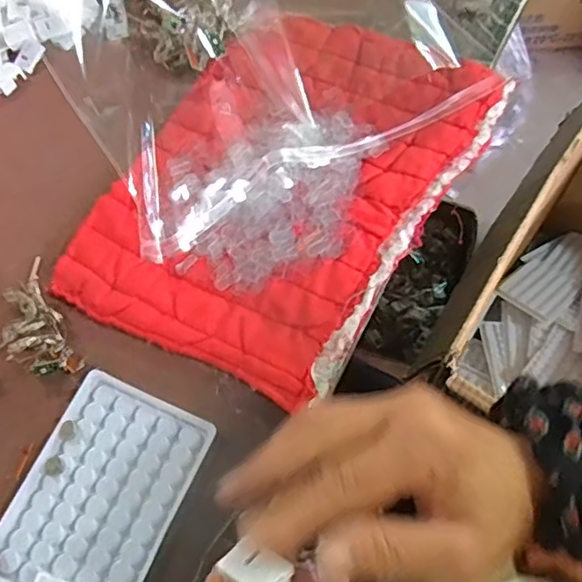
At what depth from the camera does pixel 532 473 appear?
0.852ft

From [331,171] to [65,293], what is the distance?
207mm

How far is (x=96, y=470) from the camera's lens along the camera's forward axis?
35.0cm

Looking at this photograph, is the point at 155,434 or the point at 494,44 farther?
the point at 494,44

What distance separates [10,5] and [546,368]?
789mm

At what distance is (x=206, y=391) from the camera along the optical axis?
0.367m

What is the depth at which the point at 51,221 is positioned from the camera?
0.434 meters

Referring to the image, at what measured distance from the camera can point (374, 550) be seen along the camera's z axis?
23.1 centimetres

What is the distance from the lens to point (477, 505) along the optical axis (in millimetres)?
234

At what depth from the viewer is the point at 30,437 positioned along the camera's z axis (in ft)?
1.194

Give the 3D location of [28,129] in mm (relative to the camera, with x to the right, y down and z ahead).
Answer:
(-220, -136, 471)

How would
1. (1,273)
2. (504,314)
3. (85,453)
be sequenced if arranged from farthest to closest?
(504,314) → (1,273) → (85,453)

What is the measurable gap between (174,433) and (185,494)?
0.036 m

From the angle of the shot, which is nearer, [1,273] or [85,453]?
[85,453]

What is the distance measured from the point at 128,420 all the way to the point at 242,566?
0.149 metres

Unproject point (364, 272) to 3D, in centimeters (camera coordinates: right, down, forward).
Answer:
(4.9, -1.3, 38.4)

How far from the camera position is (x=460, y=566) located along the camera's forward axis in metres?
0.229

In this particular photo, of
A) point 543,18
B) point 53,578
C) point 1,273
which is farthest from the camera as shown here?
point 543,18

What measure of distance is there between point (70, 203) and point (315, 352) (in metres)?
0.229

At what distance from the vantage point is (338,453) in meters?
0.248

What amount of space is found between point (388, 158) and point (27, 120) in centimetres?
30.3

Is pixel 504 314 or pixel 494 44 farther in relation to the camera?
pixel 504 314

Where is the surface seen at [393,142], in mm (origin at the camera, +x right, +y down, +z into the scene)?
(76, -111, 426)
